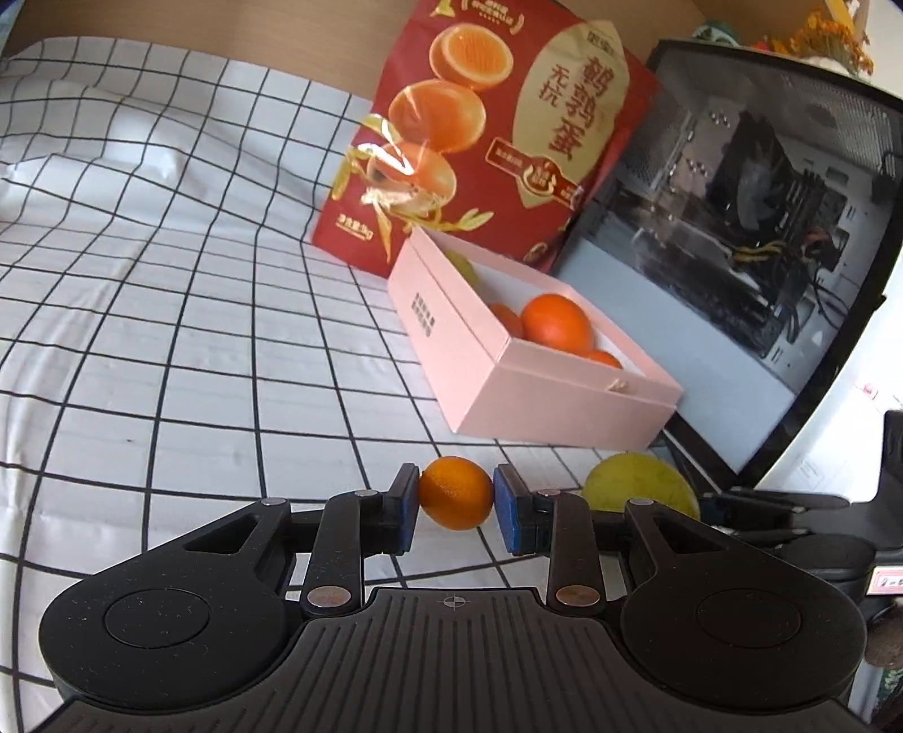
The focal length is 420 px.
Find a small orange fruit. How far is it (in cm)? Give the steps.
Position in the image: (456, 489)
Edge pixels: (456, 456), (456, 530)
Apparent size = 530 − 456 = 74 px
Physical size ≈ 2.5 cm
Distance = focal length × physical size ÷ apparent size = 420 × 2.5 ÷ 74 = 14.2 cm
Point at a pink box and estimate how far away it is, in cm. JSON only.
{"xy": [496, 385], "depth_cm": 23.1}
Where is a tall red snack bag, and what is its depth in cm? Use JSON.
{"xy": [503, 113], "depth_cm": 33.9}
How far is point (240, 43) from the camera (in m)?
0.29
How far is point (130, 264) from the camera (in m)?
0.23
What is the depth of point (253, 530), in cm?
8.0
